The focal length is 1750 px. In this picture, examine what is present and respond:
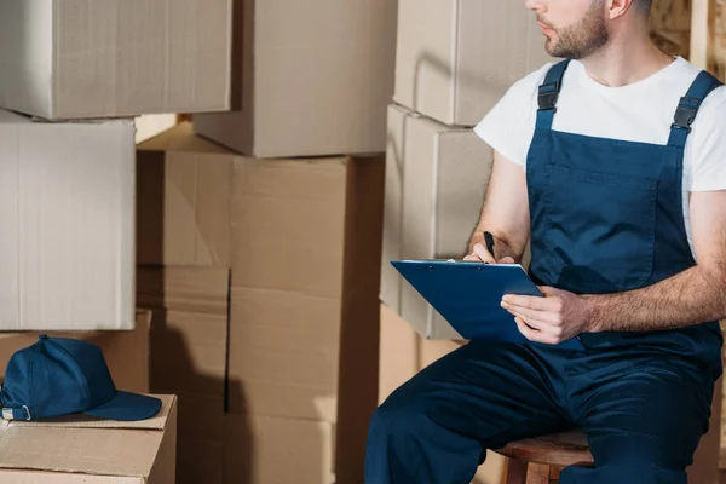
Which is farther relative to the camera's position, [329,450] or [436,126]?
[329,450]

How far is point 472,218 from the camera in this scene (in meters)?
3.13

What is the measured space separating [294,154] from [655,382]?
1282 millimetres

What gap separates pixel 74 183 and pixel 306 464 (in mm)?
989

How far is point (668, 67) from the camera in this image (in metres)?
2.71

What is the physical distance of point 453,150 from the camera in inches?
122

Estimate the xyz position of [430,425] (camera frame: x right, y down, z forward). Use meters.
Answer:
(0.10, 0.27, 2.58)

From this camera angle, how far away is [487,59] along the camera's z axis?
3.08m

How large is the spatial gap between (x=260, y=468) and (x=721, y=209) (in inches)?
62.4

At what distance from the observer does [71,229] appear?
10.3 ft

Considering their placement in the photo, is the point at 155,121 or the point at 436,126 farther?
the point at 155,121

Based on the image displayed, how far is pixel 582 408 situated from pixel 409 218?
2.54 feet

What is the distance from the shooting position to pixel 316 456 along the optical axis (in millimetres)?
3820

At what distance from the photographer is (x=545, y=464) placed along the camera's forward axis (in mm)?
2658

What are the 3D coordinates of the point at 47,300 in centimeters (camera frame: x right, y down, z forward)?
(-57, 11, 318)

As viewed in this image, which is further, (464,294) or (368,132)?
(368,132)

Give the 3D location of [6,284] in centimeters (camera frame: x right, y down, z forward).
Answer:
(-64, 8, 316)

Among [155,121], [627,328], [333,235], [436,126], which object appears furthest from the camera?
[155,121]

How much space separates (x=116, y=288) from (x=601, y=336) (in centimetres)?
97

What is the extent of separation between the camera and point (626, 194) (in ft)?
8.67

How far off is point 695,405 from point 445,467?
0.37 m

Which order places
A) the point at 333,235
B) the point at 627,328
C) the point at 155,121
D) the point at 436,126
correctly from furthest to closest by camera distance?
the point at 155,121, the point at 333,235, the point at 436,126, the point at 627,328

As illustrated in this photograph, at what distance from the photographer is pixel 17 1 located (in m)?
3.12
